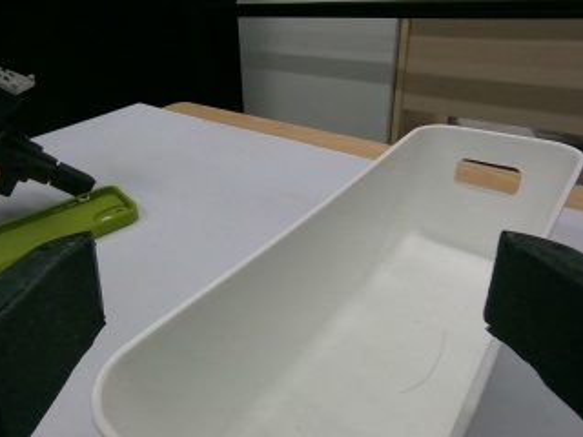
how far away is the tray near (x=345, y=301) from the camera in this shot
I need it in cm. ~26.5 cm
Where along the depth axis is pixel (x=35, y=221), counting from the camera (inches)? ~14.7 in
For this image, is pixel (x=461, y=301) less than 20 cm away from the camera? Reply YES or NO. NO
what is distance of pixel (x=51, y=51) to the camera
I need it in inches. ~43.1 in
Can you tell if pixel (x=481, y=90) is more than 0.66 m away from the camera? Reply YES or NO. YES
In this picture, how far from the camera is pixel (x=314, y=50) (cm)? ~156.1 cm
